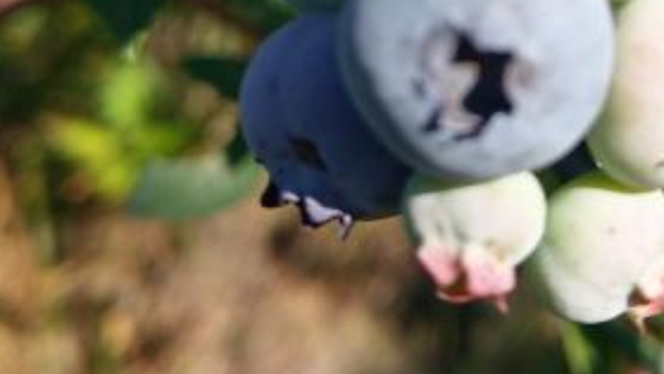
Q1. Tell me the distance from the viewpoint to the ripe blue blueberry at pixel (x=477, y=46). [inches]
A1. 3.9 inches

Q2. How far from the camera would you say the star-shaped calyx at pixel (x=470, y=84) is, in inches?
A2. 3.9 inches

